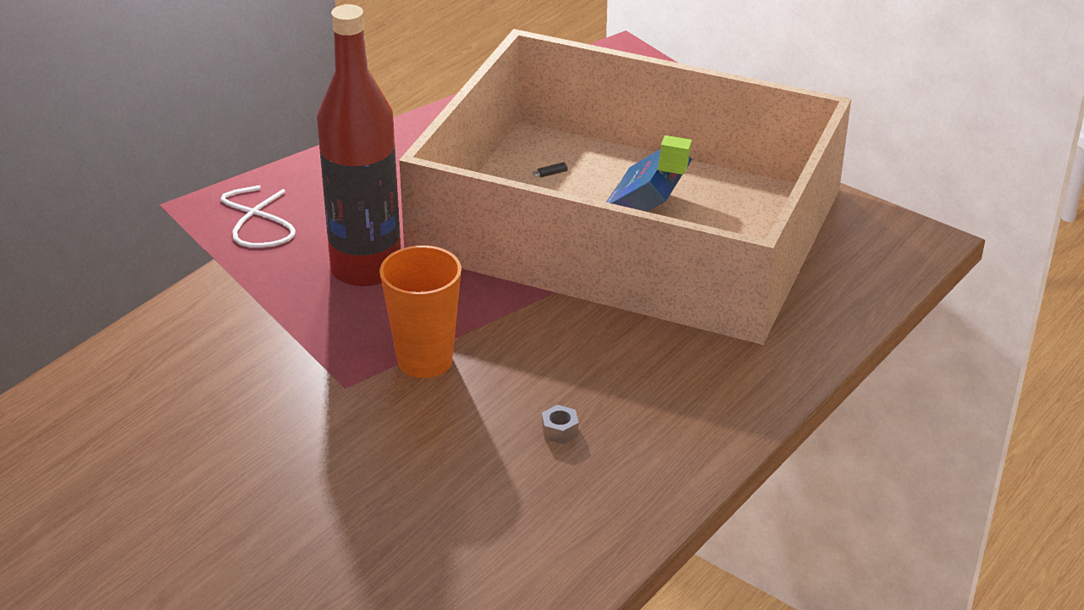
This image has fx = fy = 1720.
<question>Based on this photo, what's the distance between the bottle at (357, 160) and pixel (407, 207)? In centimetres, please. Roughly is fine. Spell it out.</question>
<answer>Twelve centimetres.</answer>
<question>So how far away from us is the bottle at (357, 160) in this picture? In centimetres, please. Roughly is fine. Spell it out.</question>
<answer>One hundred seventy-one centimetres.</answer>
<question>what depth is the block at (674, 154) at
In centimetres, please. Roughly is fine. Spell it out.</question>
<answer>One hundred eighty-three centimetres.</answer>
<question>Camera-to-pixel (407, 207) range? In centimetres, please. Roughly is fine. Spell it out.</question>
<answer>One hundred eighty-one centimetres.</answer>
